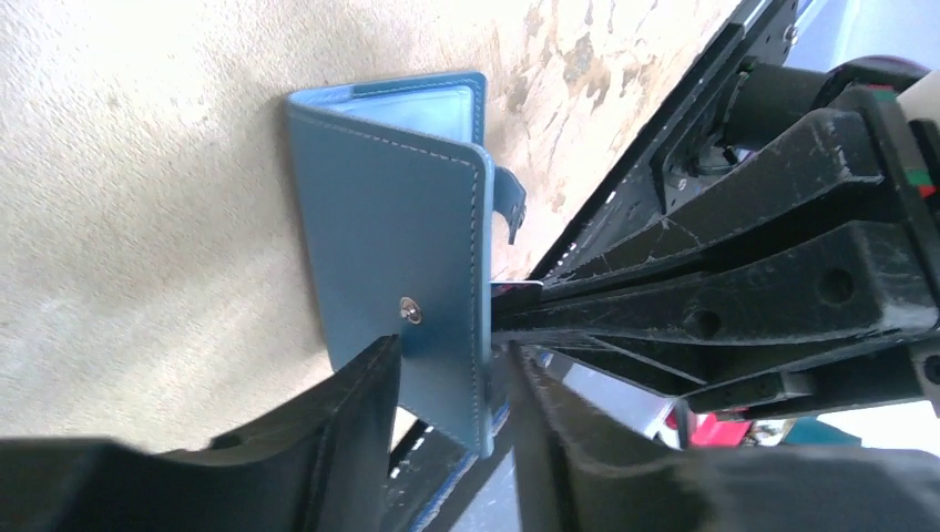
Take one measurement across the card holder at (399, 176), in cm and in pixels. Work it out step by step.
Physical span ≈ 12.0 cm
Opposite edges: (396, 80), (441, 432)
Span in pixels = sqrt((441 - 396)^2 + (432 - 80)^2) = 355 px
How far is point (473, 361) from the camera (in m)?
0.13
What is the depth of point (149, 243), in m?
0.13
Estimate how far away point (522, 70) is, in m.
0.21
